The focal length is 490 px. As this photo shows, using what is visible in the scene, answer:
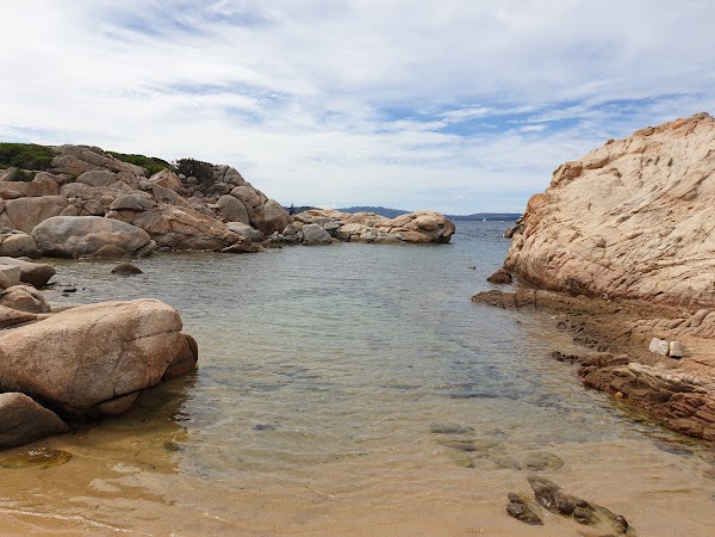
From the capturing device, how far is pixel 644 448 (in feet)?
25.7

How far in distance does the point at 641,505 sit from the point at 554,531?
4.95ft

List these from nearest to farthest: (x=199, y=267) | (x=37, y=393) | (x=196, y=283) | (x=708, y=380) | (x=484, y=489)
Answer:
1. (x=484, y=489)
2. (x=37, y=393)
3. (x=708, y=380)
4. (x=196, y=283)
5. (x=199, y=267)

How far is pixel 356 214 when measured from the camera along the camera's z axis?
74.8m

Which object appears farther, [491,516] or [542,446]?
[542,446]

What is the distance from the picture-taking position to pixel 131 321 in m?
8.25

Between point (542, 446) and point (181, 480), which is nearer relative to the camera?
point (181, 480)

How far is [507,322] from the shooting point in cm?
1700

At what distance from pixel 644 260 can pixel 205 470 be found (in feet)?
56.6

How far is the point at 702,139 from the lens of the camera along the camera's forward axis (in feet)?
69.2

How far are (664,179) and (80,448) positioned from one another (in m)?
22.6

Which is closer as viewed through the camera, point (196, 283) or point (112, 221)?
point (196, 283)

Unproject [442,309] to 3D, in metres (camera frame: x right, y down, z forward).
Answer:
(3.33, 1.61, 19.20)

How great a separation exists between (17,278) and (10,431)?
12150 millimetres

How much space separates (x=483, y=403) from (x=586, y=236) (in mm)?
14563

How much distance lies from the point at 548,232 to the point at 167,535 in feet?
75.0

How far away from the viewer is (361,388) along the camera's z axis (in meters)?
9.86

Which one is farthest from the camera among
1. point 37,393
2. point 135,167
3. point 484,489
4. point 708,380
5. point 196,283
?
point 135,167

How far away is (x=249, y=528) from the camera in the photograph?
5.34 metres

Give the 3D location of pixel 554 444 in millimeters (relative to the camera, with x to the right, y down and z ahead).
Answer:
(3121, 2781, 7781)

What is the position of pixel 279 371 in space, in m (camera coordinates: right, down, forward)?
(-1.70, 2.24, 10.69)

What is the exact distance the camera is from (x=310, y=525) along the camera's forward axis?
5430 millimetres

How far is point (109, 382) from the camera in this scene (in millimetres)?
7785
